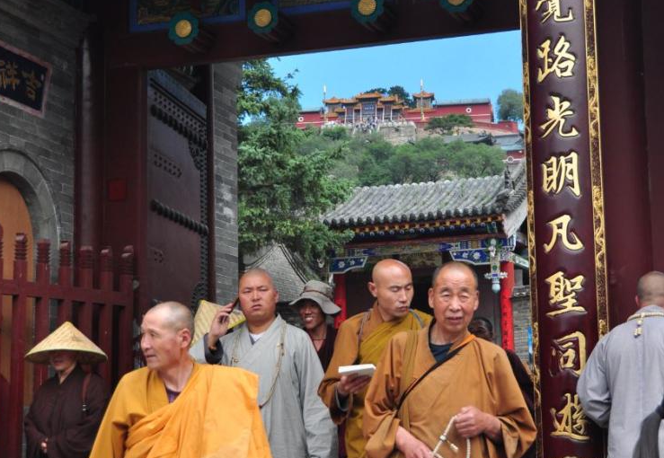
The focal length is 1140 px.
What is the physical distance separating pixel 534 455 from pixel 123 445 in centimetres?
245

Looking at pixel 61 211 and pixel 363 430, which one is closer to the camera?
pixel 363 430

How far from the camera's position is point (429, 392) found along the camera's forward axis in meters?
4.83

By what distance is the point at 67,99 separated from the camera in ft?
29.2

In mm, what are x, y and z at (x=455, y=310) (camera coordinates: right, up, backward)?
(529, -349, -4909)

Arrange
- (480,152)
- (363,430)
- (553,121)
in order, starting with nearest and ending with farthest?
(363,430), (553,121), (480,152)

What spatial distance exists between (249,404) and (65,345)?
217 centimetres

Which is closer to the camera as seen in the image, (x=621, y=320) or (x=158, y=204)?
(x=621, y=320)

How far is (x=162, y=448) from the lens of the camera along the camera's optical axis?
15.9 feet

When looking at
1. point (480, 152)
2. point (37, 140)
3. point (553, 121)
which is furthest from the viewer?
point (480, 152)

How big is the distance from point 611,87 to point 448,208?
14908 millimetres

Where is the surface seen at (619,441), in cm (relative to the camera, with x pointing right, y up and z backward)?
(136, -101, -542)

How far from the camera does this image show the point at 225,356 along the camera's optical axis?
248 inches

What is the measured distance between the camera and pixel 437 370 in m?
4.86

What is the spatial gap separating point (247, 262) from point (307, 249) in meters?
3.12

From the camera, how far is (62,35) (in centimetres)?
887

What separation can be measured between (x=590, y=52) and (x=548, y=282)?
48.9 inches

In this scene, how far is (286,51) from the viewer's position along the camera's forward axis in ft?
29.1

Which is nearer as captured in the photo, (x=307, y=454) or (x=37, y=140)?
(x=307, y=454)

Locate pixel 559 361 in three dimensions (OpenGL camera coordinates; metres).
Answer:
(1.16, -0.68, -5.83)

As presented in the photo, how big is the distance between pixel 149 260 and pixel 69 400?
7.86ft

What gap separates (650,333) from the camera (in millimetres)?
5427

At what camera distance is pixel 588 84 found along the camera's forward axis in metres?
6.01
